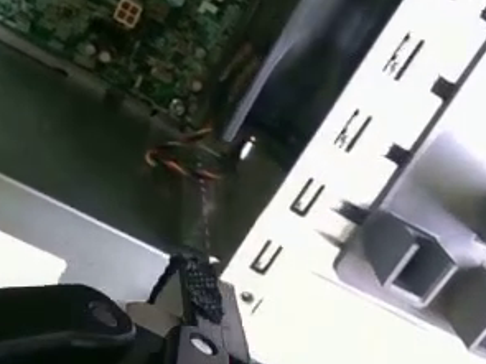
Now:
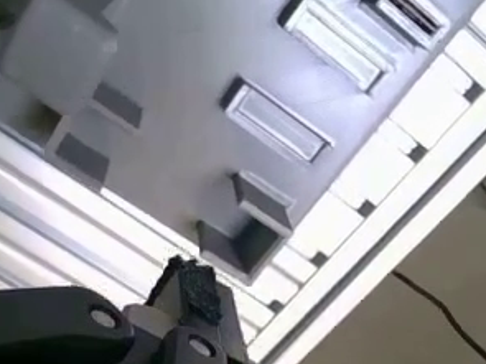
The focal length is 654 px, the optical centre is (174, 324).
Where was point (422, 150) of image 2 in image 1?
out of view
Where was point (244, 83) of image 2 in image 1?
out of view
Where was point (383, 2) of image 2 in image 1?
out of view
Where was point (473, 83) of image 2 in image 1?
out of view
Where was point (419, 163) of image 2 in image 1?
out of view
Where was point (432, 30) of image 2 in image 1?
out of view
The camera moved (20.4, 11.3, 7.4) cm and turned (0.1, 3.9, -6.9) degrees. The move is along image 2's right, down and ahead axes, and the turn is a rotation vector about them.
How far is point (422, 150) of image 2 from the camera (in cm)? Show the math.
Match in image 1: out of view, so can't triangulate
Estimated depth ~ 35.2 cm
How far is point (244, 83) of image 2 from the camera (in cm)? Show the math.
Match in image 1: out of view, so can't triangulate
Estimated depth ~ 32.3 cm
